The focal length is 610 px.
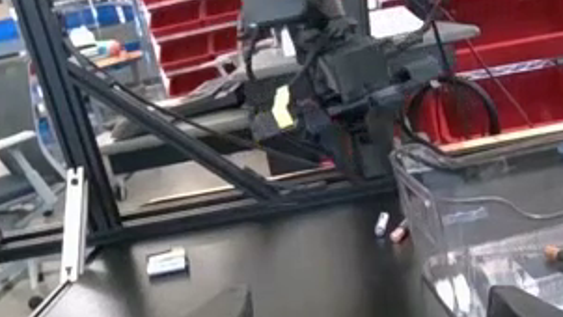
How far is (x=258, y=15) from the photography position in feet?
1.589

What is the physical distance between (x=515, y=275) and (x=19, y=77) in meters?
2.210

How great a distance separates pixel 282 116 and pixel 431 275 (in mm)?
184

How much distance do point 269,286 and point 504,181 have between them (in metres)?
0.298

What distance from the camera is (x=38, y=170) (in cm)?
208.8

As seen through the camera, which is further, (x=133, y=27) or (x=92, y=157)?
(x=133, y=27)

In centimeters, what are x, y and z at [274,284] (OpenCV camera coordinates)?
(-0.6, 11.5, 54.4)

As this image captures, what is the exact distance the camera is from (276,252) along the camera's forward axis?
2.016 ft

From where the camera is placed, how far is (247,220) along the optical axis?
729mm

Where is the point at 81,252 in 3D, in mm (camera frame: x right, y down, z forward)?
(-229, 109, 696)

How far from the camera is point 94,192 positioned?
2.511 feet

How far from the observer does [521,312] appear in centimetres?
9.0

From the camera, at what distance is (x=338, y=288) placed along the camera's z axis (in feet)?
1.681

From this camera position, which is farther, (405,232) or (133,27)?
(133,27)

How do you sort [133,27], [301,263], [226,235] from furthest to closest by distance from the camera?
[133,27], [226,235], [301,263]

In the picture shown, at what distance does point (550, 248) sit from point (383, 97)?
0.665ft

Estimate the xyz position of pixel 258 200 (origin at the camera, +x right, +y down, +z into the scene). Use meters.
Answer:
(-0.028, 0.052, 0.740)

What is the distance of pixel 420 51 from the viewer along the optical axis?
549mm

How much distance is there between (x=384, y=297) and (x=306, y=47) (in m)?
0.222

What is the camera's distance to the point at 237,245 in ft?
2.169

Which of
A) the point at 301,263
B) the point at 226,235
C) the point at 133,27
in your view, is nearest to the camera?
the point at 301,263

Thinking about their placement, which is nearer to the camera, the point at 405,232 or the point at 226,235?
the point at 405,232

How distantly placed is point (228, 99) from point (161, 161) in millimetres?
145
